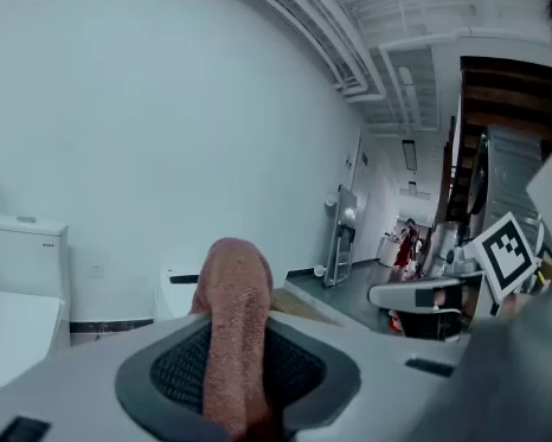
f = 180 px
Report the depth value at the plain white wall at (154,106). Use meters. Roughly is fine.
0.7

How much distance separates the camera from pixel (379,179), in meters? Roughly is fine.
3.6

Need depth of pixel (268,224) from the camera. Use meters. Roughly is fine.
1.5

